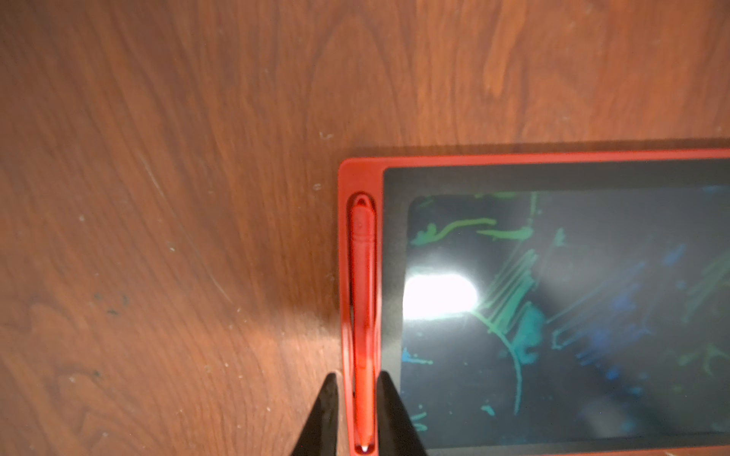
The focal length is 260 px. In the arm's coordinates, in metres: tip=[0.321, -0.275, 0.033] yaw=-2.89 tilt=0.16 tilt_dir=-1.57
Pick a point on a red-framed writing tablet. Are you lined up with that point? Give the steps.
Red-framed writing tablet: at (392, 276)
Where the gripper would land: (359, 364)
Error right in the image: about 0.014 m
Error up in the image: about 0.033 m
Image right, in the arm's axes = (cos(yaw), sin(yaw)) = (cos(-2.89), sin(-2.89)) = (-0.969, -0.249)
Image up, in the arm's axes = (-sin(yaw), cos(yaw)) = (0.249, -0.969)
Move = error right * image right + error up * image up = 0.014 * (-0.969, -0.249) + 0.033 * (0.249, -0.969) = (-0.005, -0.035) m
Goal = tip + move = (0.321, -0.275) + (-0.005, -0.035) = (0.316, -0.310) m
Length of the move = sqrt((-0.005)^2 + (-0.035)^2) = 0.035 m
Lined up (within 0.02 m)? 0.035 >= 0.02, so no
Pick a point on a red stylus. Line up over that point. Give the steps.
Red stylus: at (363, 315)
Where the gripper would land: (359, 364)
Error right in the image: about 0.002 m
Error up in the image: about 0.020 m
Image right, in the arm's axes = (cos(yaw), sin(yaw)) = (cos(-2.89), sin(-2.89)) = (-0.969, -0.249)
Image up, in the arm's axes = (-sin(yaw), cos(yaw)) = (0.249, -0.969)
Move = error right * image right + error up * image up = 0.002 * (-0.969, -0.249) + 0.020 * (0.249, -0.969) = (0.003, -0.020) m
Goal = tip + move = (0.321, -0.275) + (0.003, -0.020) = (0.324, -0.295) m
Length of the move = sqrt(0.003^2 + (-0.020)^2) = 0.02022 m
Lined up before the move (within 0.02 m)? 0.02022 >= 0.02, so no
